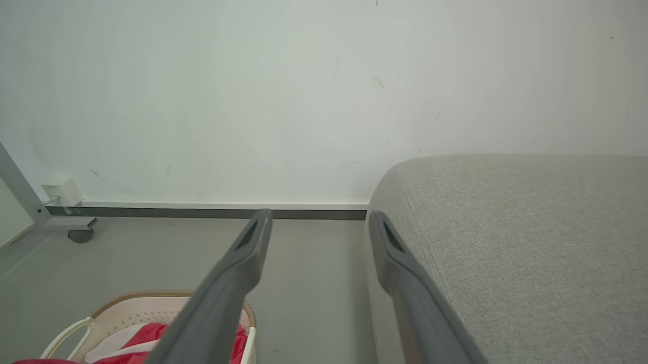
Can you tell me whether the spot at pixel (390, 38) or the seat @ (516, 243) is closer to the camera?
The seat @ (516, 243).

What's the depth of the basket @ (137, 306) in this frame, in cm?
~45.5cm.

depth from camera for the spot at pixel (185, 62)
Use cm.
~60.7cm.

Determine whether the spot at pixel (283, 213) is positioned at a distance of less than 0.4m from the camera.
No.

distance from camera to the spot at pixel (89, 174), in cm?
~80.8cm.

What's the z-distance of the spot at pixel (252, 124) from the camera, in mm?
~686mm.

